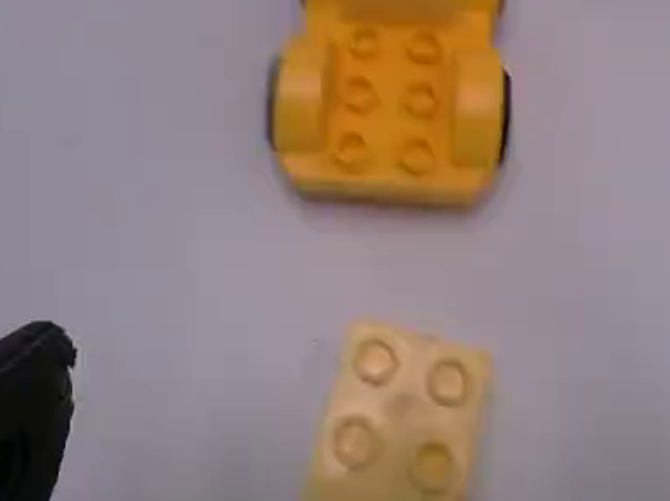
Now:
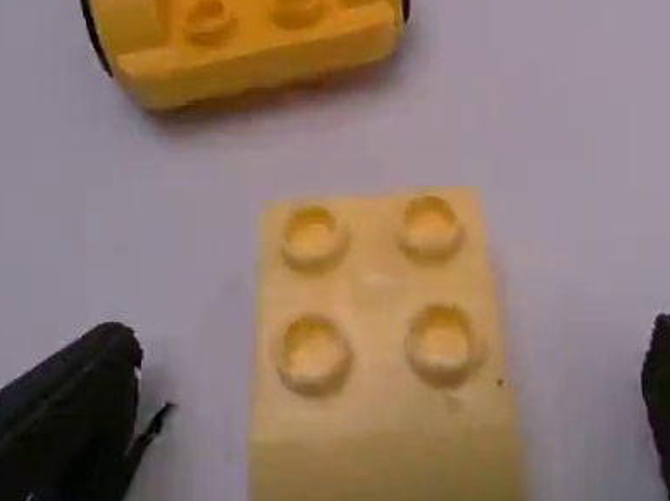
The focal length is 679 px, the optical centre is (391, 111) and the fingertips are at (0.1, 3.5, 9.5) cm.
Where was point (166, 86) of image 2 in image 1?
[312, 185]
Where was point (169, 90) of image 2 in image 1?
[315, 187]
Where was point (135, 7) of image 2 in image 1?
[303, 117]
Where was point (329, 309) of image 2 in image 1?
[373, 417]
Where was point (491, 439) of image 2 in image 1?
out of view
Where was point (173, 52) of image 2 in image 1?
[322, 163]
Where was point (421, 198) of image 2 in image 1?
[449, 358]
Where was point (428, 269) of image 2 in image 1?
[440, 410]
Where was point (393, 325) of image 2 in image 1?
[408, 443]
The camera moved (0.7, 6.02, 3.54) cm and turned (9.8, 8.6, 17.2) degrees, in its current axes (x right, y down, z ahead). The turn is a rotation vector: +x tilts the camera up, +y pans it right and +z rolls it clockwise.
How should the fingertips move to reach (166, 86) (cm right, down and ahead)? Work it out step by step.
Same point in image 1: (312, 185)
Lens distortion: small
With the camera's turn undone = (312, 185) rotated by (-9.8, -8.6, -17.2) degrees = (248, 346)
Shift in y = 346 - 86 = 260 px
Pixels from centre = 346 - 111 = 235 px
Depth = (focal length · move down - pixels from centre · move ahead) / shift = (679 · 6.02 - 235 · 3.54) / 260 = (4087.58 - 831.9) / 260 = 3255.68 / 260 = 12.5 cm
Right of the camera = (x - centre x) · depth / focal length = (166 - 391) · 12.5 / 679 = -4.1 cm
Down from the camera = (y - centre y) · depth / focal length = (86 - 111) · 12.5 / 679 = -0.5 cm
Offset = (right, down, depth) - fingertips = (-4.1, -0.5, 12.5) - (0.1, 3.5, 9.5) = (-4.2, -4.0, 3.0) cm
Between the fingers? no
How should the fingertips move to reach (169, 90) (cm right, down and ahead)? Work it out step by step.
Same point in image 1: (315, 187)
Lens distortion: small
With the camera's turn undone = (315, 187) rotated by (-9.8, -8.6, -17.2) degrees = (252, 347)
Shift in y = 347 - 90 = 257 px
Pixels from centre = 347 - 111 = 236 px
Depth = (focal length · move down - pixels from centre · move ahead) / shift = (679 · 6.02 - 236 · 3.54) / 257 = (4087.58 - 835.44) / 257 = 3252.14 / 257 = 12.7 cm
Right of the camera = (x - centre x) · depth / focal length = (169 - 391) · 12.7 / 679 = -4.2 cm
Down from the camera = (y - centre y) · depth / focal length = (90 - 111) · 12.7 / 679 = -0.4 cm
Offset = (right, down, depth) - fingertips = (-4.2, -0.4, 12.7) - (0.1, 3.5, 9.5) = (-4.3, -3.9, 3.2) cm
Between the fingers? no
